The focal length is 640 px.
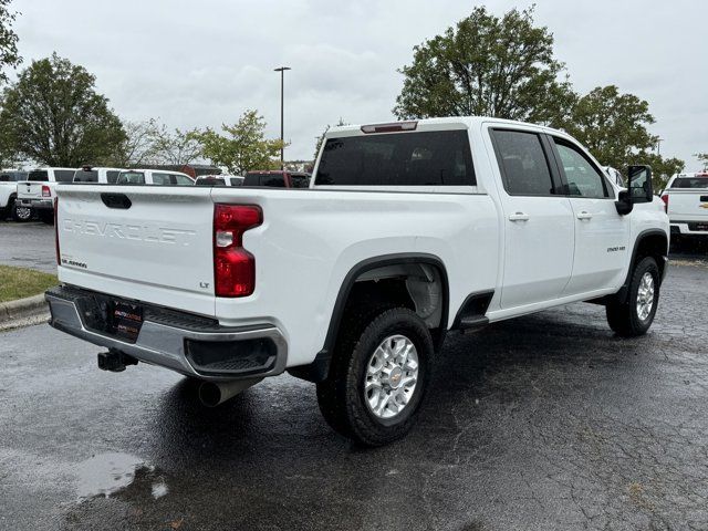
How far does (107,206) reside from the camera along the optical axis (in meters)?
3.57

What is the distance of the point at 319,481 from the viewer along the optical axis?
3.32 metres

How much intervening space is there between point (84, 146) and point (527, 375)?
34.7m

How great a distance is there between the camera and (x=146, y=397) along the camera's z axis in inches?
180

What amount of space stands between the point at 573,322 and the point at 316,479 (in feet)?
15.6

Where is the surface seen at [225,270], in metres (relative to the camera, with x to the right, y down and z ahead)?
(-0.60, 0.02, 2.95)

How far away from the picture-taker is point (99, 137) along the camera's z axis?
1379 inches

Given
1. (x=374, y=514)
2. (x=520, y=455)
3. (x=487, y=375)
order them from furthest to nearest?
1. (x=487, y=375)
2. (x=520, y=455)
3. (x=374, y=514)

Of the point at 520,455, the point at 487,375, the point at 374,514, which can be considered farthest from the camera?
the point at 487,375

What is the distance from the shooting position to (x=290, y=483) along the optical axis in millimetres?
3301

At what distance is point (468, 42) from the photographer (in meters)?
29.5

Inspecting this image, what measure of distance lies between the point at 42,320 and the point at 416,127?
4704mm

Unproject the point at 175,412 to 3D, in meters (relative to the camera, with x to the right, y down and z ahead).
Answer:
(-1.20, 0.99, 4.30)

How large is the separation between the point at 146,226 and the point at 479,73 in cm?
2839

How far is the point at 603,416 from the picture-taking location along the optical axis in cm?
426

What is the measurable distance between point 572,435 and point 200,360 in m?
2.36

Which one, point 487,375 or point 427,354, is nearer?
point 427,354

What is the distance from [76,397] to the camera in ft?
14.9

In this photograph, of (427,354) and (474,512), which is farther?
(427,354)

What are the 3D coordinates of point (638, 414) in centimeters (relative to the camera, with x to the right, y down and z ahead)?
(193, 101, 431)

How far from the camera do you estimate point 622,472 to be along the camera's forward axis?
11.3ft

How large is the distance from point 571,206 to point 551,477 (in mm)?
2461
